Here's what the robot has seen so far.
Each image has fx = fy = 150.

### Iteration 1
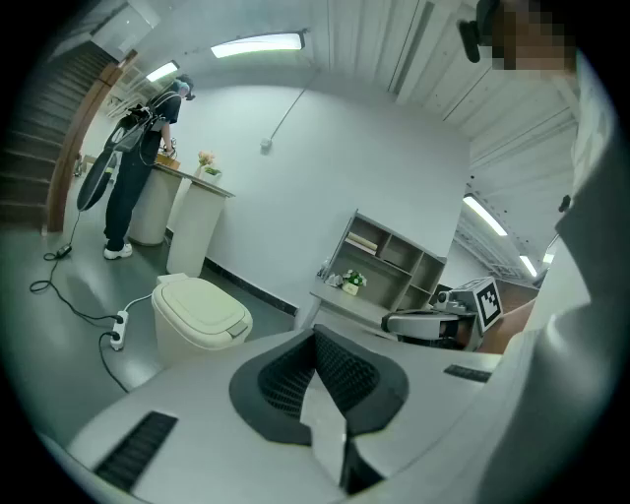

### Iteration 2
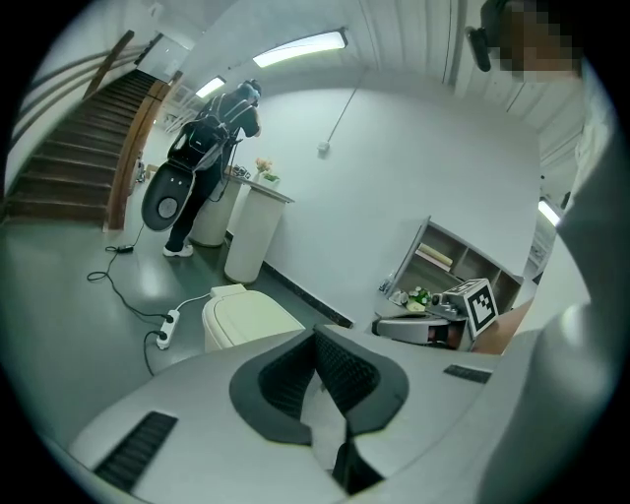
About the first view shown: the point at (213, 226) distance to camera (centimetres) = 106.6
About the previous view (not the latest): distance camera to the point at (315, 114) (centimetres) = 121.2
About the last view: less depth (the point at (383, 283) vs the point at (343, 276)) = point at (383, 283)
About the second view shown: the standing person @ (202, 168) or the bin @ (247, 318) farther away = standing person
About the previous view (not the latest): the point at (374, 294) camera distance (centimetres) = 125.4
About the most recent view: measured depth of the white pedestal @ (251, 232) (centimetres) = 103.9
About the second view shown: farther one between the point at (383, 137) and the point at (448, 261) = point at (383, 137)
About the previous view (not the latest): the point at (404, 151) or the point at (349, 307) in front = point at (349, 307)
